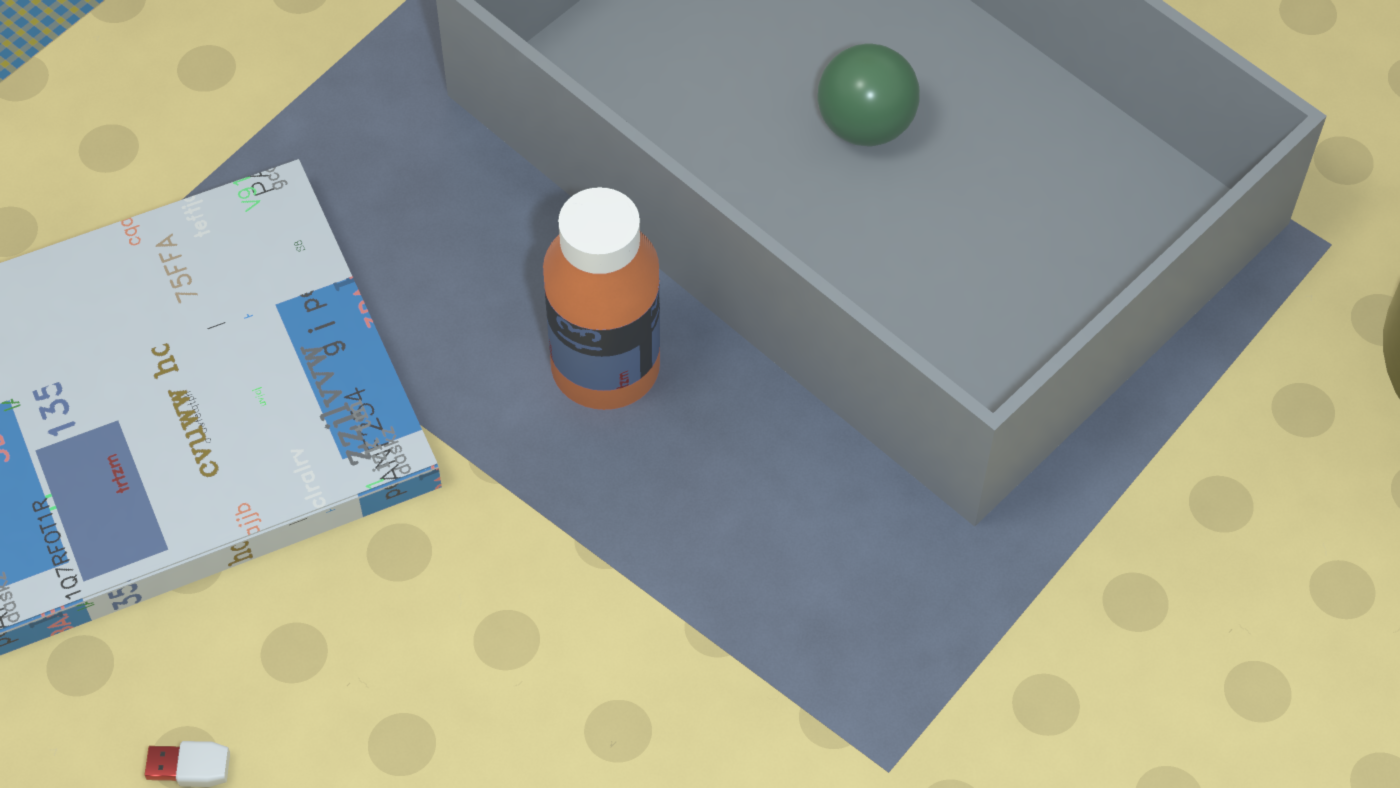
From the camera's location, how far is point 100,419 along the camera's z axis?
1028mm

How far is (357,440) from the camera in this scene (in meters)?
1.024

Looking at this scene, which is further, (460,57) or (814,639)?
(460,57)

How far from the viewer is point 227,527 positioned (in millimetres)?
1004

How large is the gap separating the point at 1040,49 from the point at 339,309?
326 mm

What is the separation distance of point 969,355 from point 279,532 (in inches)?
11.17

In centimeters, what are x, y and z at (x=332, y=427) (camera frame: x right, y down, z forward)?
(-14.3, 1.3, 102.7)

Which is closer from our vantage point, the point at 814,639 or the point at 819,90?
the point at 814,639

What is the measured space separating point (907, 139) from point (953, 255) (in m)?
0.061

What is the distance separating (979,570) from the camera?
101.7 cm

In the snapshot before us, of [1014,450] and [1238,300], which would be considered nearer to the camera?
[1014,450]

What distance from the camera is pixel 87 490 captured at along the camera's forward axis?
1.012 meters

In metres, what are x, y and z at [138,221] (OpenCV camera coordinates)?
(-0.229, -0.070, 1.076)

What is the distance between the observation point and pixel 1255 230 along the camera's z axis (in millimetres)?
1066

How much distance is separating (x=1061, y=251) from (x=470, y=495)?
0.870 feet

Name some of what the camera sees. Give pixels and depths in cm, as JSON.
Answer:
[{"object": "ball", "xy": [868, 94], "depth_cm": 108.3}]

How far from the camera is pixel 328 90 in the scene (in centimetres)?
113.3

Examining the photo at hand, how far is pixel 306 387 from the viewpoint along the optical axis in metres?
1.037
